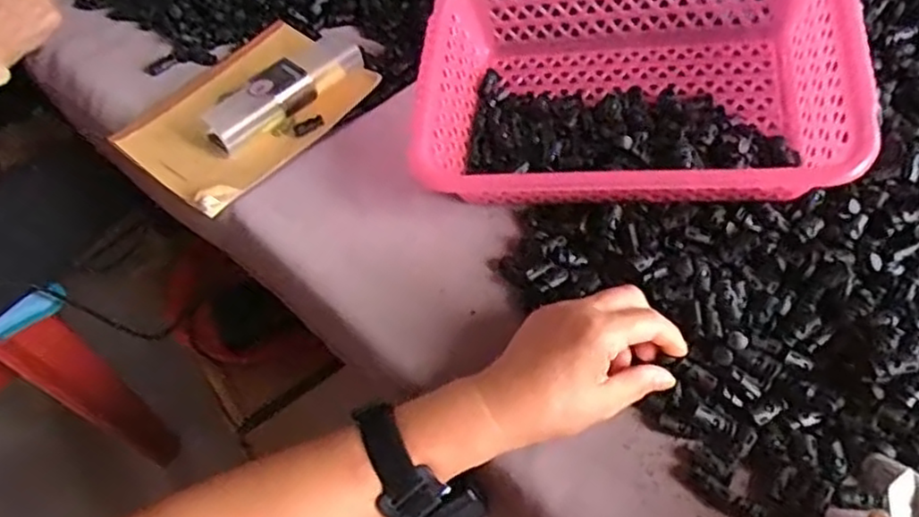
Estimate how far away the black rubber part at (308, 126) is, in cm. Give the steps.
Endpoints: (293, 132), (323, 120)
True size ~ 2.9 cm
Apparent size = sqrt((323 - 293)**2 + (132 - 120)**2) = 32 px
Focal length ~ 680 px
Depth = focal length * true size / apparent size = 680 * 2.9 / 32 = 61.6 cm
